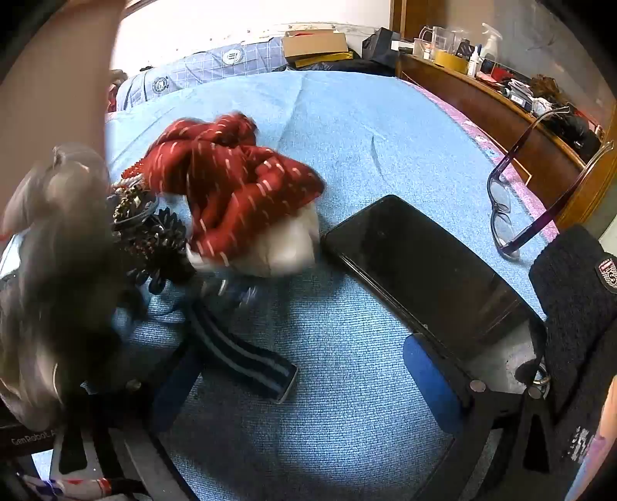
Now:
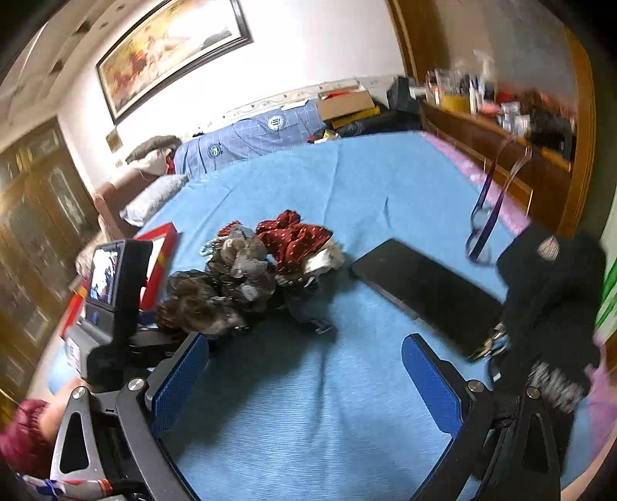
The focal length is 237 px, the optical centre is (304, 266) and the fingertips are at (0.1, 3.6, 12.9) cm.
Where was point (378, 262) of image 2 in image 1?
[373, 237]
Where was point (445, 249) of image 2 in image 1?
[466, 227]
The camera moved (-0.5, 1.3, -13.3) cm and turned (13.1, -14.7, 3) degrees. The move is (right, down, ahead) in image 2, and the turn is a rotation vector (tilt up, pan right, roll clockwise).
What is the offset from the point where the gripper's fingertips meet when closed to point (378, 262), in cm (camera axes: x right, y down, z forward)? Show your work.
Match in image 1: (373, 237)
Lens distortion: small
With the camera's turn undone = (373, 237) rotated by (-13.1, 14.7, -3) degrees = (445, 286)
Disparity in x = 445 - 378 = 67 px
Pixels from centre = 445 - 304 = 141 px
Depth = (focal length × move right - pixels from centre × move ahead) / disparity = (237 × (-0.5) - 141 × (-13.3)) / 67 = (-118.5 - (-1875.3)) / 67 = 1756.8 / 67 = 26.2 cm
Right of the camera ≈ 8.5 cm
Down from the camera ≈ -0.5 cm
Offset = (right, down, depth) - fingertips = (8.5, -0.5, 26.2) - (0.1, 3.6, 12.9) = (8.4, -4.1, 13.3) cm
Would closing now pinch that exact spot? no
